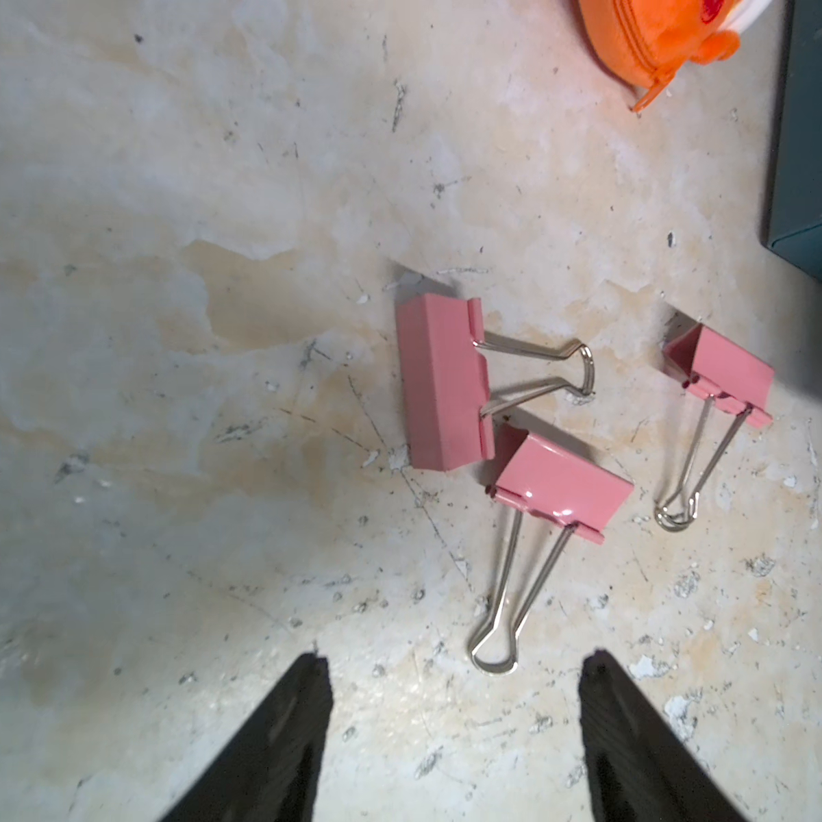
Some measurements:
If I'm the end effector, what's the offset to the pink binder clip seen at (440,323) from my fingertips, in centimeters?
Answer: 0.8 centimetres to the left / 4.7 centimetres up / 7.5 centimetres forward.
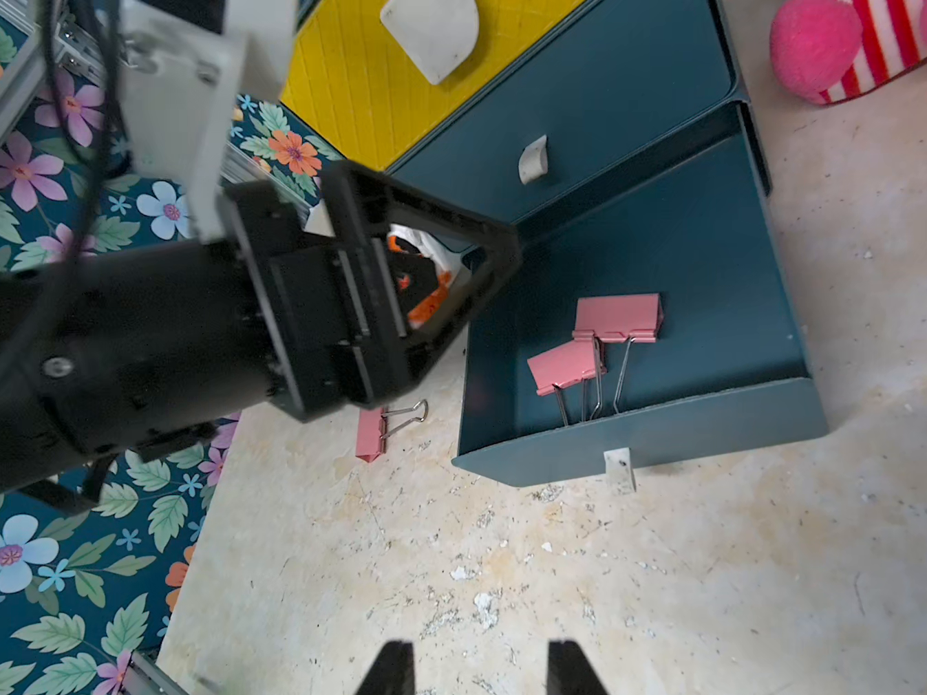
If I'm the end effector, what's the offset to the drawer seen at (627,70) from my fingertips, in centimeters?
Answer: 6.9 centimetres to the right / 12.0 centimetres up / 19.2 centimetres forward.
